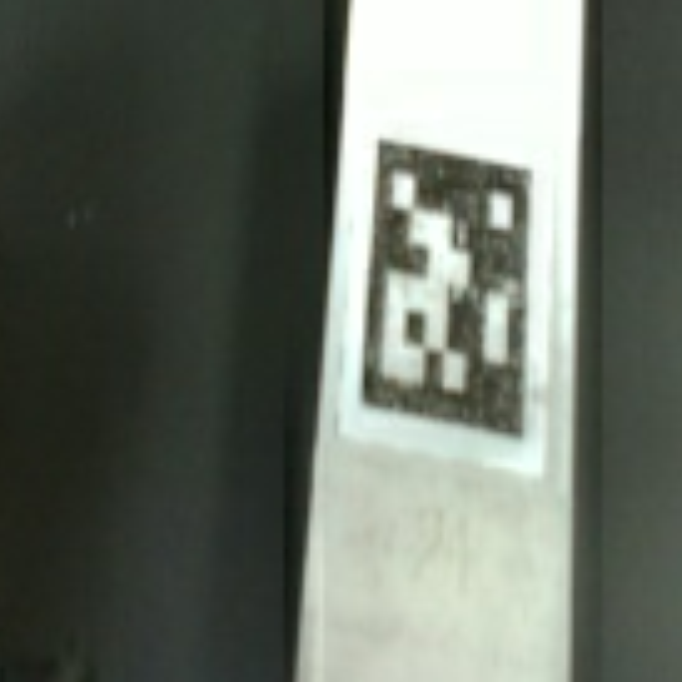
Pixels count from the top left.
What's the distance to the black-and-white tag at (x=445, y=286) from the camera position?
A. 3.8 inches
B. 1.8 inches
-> A
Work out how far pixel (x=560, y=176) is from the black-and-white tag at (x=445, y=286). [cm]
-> 1.7 centimeters
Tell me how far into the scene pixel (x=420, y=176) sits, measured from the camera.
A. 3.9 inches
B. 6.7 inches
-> A
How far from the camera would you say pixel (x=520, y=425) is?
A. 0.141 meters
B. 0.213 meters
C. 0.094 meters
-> C
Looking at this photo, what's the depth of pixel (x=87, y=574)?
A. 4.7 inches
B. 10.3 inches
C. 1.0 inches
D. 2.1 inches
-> A
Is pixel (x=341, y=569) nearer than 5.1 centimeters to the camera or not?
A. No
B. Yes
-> A
